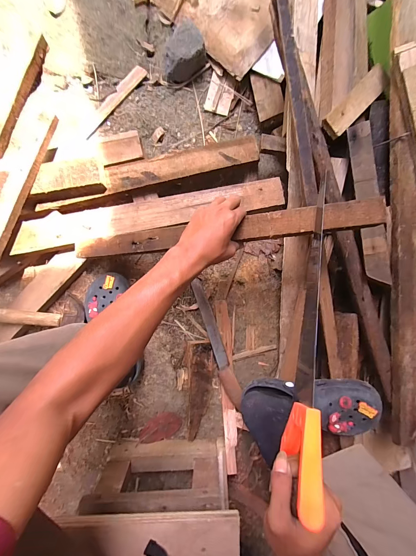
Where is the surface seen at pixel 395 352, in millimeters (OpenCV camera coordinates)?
(359, 142, 510)

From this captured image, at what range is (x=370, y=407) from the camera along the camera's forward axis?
468 millimetres

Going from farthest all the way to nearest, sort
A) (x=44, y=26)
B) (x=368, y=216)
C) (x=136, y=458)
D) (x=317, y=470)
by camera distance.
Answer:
(x=44, y=26), (x=136, y=458), (x=368, y=216), (x=317, y=470)

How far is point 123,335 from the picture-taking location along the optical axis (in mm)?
300

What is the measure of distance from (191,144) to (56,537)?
0.744 meters

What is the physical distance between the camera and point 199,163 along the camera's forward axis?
60.4cm

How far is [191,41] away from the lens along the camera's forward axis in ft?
2.015

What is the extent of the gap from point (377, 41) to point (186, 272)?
2.347 feet

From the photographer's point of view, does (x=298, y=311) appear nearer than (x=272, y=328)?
Yes

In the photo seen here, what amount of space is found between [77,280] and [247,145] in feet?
1.667

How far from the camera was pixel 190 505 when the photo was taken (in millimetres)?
443

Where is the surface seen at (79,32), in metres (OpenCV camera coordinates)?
(-0.328, -0.623, 0.676)

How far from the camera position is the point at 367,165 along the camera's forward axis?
49.2 cm

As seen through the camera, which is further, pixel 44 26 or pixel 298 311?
pixel 44 26

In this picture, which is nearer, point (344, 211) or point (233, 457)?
point (344, 211)

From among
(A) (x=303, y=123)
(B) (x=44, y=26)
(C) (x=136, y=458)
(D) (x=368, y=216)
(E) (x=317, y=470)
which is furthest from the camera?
(B) (x=44, y=26)

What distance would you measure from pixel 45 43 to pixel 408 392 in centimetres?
112.5

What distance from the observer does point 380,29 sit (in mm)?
592

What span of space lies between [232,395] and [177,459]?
6.98 inches

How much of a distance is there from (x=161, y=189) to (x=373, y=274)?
1.640 ft

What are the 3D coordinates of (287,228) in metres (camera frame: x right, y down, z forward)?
(0.124, -0.076, 0.413)

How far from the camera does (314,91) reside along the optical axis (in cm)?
55.9

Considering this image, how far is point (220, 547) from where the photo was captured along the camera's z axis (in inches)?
15.02
